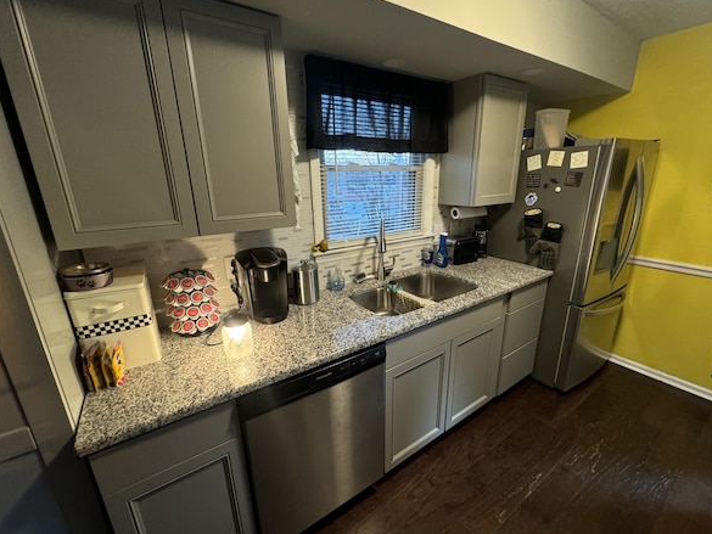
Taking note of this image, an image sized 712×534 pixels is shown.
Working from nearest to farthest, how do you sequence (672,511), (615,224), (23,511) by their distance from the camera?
(23,511) < (672,511) < (615,224)

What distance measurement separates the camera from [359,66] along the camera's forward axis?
1645 mm

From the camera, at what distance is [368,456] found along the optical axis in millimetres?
1407

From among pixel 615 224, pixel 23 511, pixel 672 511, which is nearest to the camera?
pixel 23 511

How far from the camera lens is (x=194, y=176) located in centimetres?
108

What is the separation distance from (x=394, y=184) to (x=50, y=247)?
5.67ft

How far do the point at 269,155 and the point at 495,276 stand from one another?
5.15ft

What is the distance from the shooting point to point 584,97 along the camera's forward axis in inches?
93.4

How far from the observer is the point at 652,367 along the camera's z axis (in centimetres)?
229

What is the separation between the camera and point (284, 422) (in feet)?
3.62

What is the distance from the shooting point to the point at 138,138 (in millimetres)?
977

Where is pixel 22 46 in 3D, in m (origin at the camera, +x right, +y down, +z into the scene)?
(-0.86, -0.57, 0.82)

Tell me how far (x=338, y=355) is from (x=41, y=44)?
1.25m

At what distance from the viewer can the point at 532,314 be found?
2.06m

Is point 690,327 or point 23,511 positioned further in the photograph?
point 690,327

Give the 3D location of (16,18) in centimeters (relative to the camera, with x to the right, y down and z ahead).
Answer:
(-86, -63, 80)

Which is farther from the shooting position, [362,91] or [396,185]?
[396,185]

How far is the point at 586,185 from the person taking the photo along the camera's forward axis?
1.79 metres

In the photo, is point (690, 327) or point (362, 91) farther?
point (690, 327)

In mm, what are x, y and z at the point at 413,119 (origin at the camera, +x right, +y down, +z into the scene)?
(364, -928, 1905)

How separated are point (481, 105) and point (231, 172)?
5.13ft

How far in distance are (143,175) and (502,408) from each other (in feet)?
7.76

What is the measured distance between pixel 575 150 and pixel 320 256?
1684 millimetres
